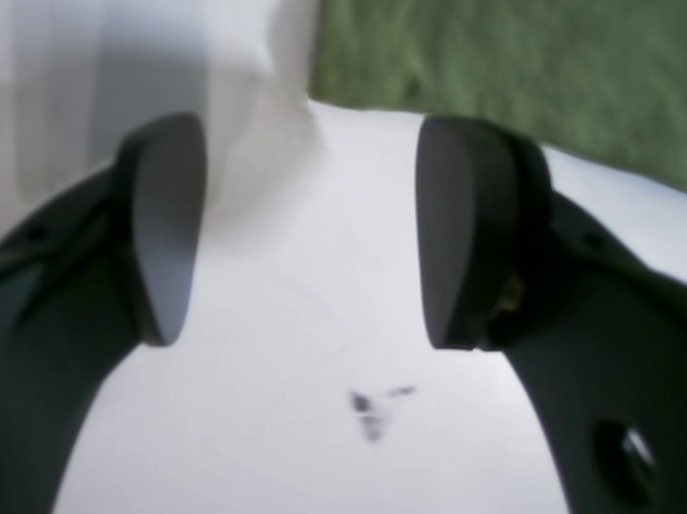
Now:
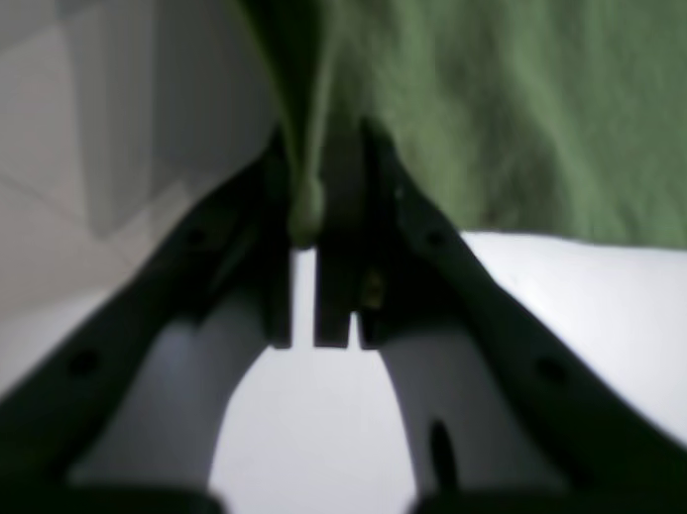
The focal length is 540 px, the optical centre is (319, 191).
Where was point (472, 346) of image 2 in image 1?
on the gripper
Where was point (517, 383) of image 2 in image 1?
on the gripper
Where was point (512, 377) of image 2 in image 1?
on the gripper
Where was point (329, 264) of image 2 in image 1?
moved
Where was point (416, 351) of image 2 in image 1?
on the gripper
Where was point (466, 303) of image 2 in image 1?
on the gripper
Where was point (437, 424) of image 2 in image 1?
on the gripper
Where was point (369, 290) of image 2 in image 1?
on the gripper
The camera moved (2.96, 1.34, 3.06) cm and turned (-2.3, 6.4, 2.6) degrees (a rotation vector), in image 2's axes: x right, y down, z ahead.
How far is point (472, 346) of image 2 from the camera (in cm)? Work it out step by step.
Match in image 1: it moves with the camera, so can't triangulate
Depth by eye ≈ 6.7 cm
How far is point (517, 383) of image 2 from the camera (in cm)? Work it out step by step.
Match in image 1: it moves with the camera, so can't triangulate
Depth by eye ≈ 6.0 cm
